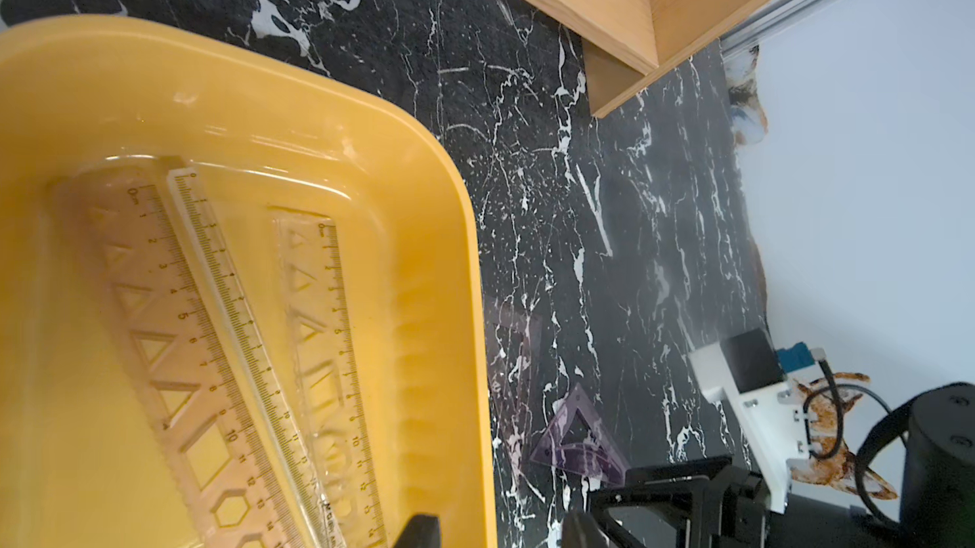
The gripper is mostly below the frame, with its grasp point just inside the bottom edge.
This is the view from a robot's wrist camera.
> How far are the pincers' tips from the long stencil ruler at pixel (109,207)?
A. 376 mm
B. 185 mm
B
